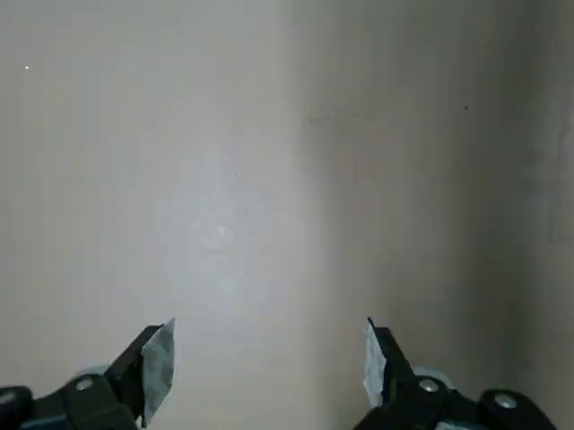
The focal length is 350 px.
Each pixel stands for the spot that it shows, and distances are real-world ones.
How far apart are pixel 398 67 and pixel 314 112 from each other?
11.5cm

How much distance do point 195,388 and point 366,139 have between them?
452 millimetres

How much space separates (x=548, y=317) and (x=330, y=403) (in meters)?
0.346

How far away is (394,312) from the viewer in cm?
50.3

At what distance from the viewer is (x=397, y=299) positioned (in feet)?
1.633

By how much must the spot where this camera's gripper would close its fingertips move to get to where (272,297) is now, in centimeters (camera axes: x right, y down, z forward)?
(-1.5, 6.2, 34.6)

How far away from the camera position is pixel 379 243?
47.8 cm

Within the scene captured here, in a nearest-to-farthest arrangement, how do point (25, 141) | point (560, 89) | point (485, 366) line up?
point (560, 89) < point (25, 141) < point (485, 366)

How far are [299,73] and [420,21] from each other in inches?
6.10

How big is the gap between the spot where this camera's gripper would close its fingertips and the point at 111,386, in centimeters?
6.9

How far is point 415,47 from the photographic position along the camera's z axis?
0.417 meters

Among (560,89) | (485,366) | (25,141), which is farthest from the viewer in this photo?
(485,366)

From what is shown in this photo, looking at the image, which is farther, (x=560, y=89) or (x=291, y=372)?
(x=291, y=372)

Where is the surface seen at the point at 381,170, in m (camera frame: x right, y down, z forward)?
(0.121, -0.064, 0.454)

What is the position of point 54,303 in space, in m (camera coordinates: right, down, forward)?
(-0.347, 0.124, 0.510)

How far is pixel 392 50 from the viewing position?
41.9cm

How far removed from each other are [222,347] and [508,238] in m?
0.435

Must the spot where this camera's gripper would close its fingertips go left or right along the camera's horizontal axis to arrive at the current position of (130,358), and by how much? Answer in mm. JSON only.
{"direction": "left", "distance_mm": 43}

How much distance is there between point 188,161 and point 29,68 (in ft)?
0.740

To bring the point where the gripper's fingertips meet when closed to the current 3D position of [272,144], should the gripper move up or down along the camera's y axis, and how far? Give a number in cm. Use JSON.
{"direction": "up", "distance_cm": 14.8}

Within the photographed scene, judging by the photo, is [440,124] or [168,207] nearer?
[440,124]

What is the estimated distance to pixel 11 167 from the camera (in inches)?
18.19

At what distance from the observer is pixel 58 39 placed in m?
0.423

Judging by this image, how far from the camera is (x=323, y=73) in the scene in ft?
1.400

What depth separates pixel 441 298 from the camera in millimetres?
496

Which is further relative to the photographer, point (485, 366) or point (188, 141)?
point (485, 366)

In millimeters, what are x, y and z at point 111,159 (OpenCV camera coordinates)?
(-234, -80, 458)
